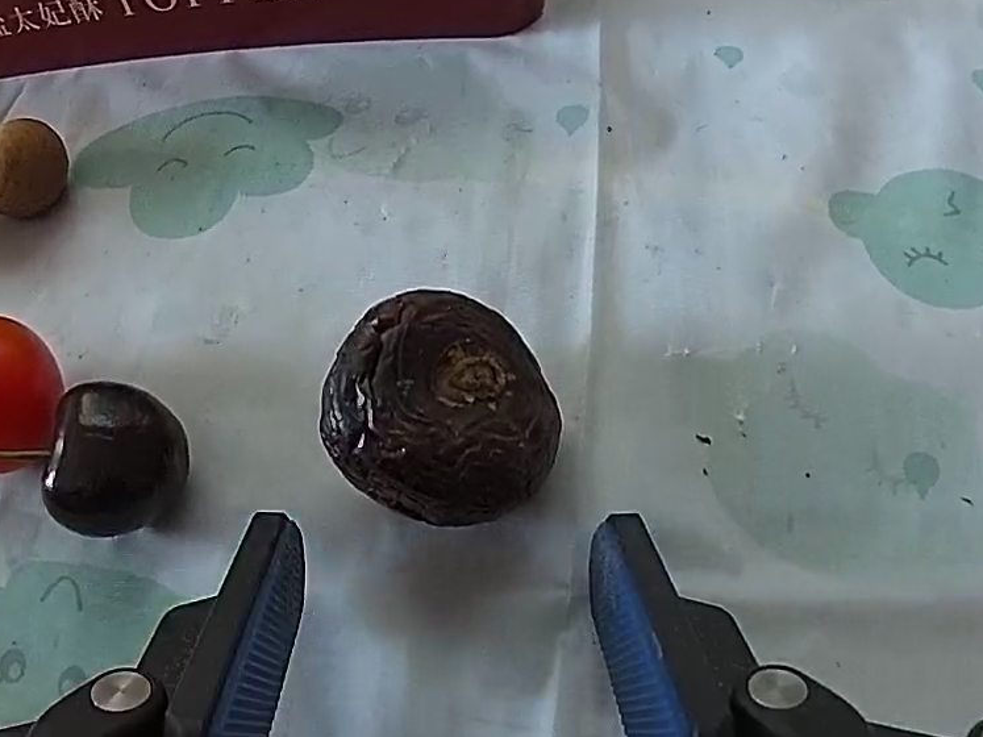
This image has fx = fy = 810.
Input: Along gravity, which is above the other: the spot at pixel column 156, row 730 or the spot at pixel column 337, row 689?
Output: spot at pixel column 156, row 730
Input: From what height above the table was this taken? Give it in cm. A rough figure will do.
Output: 13
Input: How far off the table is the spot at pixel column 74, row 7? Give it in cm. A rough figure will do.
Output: 2
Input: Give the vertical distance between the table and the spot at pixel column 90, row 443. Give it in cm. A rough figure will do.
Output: 2
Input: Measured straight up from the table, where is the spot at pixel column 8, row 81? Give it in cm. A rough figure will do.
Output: 0
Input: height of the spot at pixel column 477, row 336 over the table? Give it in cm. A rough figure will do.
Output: 2
